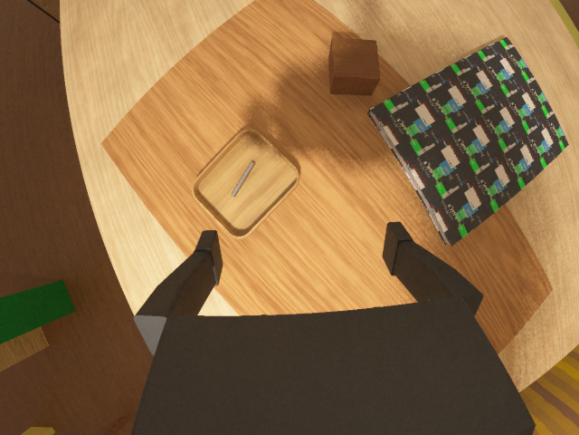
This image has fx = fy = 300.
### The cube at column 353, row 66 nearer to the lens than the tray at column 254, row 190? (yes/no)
yes

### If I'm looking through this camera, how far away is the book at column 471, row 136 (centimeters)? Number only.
27.3

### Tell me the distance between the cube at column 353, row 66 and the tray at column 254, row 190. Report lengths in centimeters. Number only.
15.6

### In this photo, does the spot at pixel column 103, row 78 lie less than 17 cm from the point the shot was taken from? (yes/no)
no

